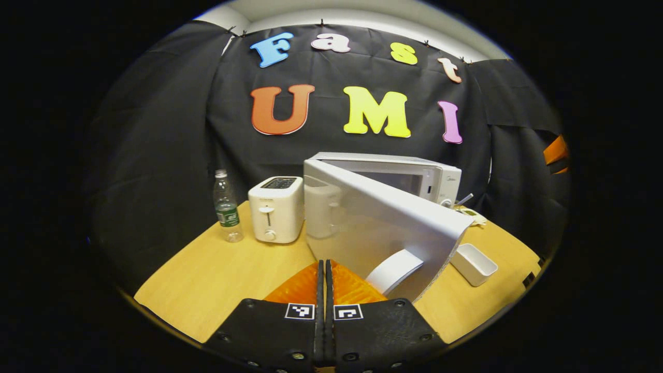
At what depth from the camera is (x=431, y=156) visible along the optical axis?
2.428ft

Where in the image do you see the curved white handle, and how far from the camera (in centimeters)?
[394,270], 9.9 centimeters

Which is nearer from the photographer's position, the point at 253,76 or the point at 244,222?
the point at 244,222

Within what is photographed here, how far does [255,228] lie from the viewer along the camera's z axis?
1.245ft

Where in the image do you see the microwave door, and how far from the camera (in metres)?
(372, 222), 0.148 metres

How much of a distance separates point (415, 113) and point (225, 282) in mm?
1030

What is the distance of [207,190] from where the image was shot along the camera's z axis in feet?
2.048

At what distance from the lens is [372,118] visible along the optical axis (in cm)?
70.3

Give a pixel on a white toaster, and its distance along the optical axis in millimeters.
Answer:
(275, 209), 365 millimeters

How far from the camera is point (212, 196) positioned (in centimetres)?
64.9

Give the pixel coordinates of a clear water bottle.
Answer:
(227,206)

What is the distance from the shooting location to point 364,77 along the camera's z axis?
0.641 metres

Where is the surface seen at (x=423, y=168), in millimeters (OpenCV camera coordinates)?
(227, -57, 356)

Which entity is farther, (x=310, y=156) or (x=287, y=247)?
(x=310, y=156)

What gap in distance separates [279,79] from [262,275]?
34.17 inches

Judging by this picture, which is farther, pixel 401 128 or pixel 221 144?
pixel 401 128

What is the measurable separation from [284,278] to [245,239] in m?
0.194

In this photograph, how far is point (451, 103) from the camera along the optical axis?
645mm

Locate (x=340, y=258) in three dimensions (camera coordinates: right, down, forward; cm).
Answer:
(1.4, 10.9, 21.1)

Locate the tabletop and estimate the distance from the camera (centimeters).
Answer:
(222, 274), 24.7 centimeters

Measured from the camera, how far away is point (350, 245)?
18.6 cm

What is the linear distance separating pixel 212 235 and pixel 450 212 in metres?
0.540
